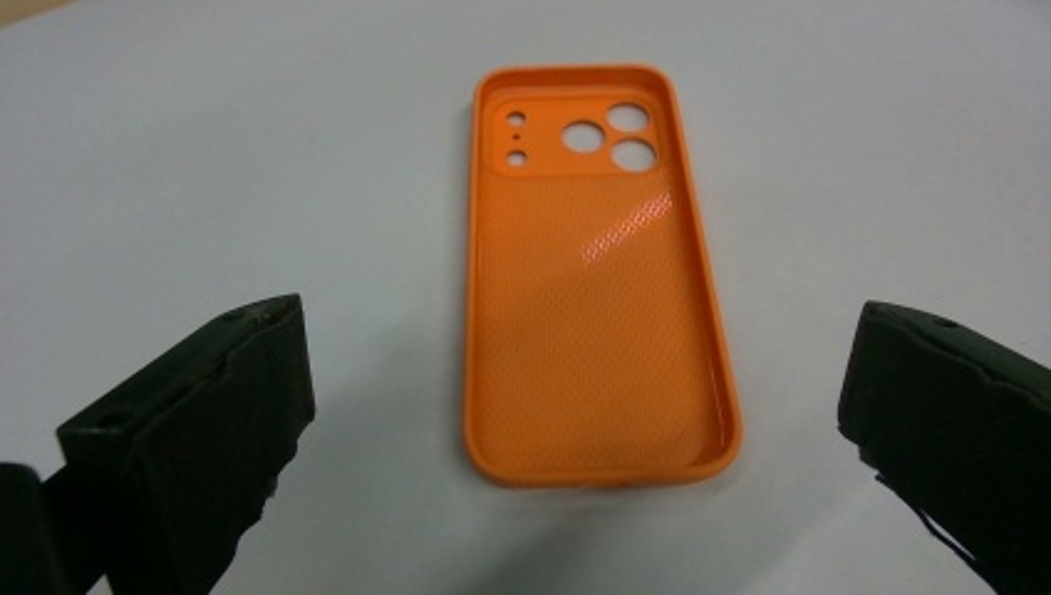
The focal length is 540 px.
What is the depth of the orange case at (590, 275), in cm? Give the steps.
Physical size ≈ 7.7 cm
Edge pixels: (469, 275), (710, 275)
Size in the image = 710 − 469 = 241 px
Depth = focal length × physical size ÷ size in the image = 540 × 7.7 ÷ 241 = 17.3 cm
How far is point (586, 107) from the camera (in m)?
0.21
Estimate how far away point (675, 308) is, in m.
0.17
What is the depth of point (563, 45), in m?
0.24
